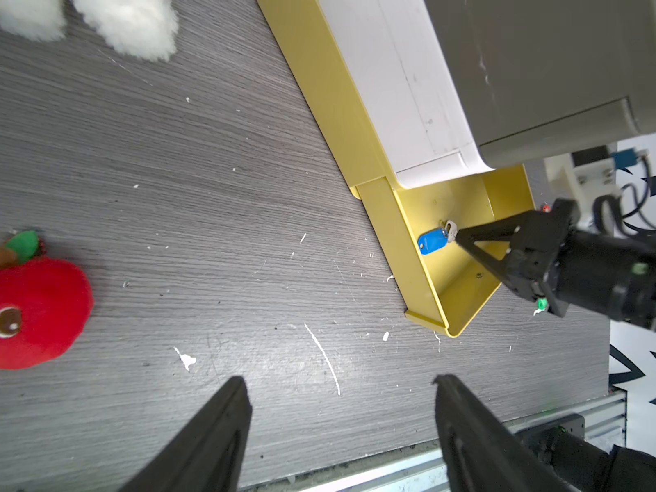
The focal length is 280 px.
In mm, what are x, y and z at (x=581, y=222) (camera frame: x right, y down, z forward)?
(208, -18, 216)

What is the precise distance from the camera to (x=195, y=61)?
0.705 ft

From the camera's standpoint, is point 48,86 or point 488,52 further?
point 48,86

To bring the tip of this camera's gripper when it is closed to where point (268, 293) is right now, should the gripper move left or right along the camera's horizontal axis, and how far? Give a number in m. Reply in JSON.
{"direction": "left", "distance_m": 0.055}

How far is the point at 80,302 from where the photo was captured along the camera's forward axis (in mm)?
174

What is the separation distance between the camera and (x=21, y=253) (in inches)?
6.66

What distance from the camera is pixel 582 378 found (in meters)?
0.505

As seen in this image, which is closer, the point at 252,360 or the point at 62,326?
the point at 62,326

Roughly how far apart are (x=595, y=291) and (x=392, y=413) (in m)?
0.219

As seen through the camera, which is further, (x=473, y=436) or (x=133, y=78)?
(x=133, y=78)

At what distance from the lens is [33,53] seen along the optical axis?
0.578ft

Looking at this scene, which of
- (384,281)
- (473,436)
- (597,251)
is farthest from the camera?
(384,281)

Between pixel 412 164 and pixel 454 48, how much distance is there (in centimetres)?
7.5

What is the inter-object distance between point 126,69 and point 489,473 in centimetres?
27.9

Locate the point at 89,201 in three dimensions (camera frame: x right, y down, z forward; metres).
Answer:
(-0.160, -0.028, 0.190)

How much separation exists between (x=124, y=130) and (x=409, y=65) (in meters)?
0.198

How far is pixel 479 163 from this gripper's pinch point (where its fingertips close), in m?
0.144

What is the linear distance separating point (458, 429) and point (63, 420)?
0.791 ft

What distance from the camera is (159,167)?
0.678 ft

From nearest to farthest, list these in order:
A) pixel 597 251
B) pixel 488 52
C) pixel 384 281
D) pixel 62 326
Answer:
pixel 488 52, pixel 62 326, pixel 597 251, pixel 384 281

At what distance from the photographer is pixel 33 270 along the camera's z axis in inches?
6.34

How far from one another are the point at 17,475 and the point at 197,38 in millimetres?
298

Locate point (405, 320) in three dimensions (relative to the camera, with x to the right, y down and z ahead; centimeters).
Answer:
(9.0, 7.9, 31.3)

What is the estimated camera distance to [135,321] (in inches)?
7.99

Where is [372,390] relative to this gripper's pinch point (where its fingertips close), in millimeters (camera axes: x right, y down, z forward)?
(44, 95, 198)

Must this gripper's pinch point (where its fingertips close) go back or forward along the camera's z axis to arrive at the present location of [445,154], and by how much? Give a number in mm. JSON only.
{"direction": "forward", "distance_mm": 76}

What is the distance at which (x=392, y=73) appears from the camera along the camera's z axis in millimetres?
172
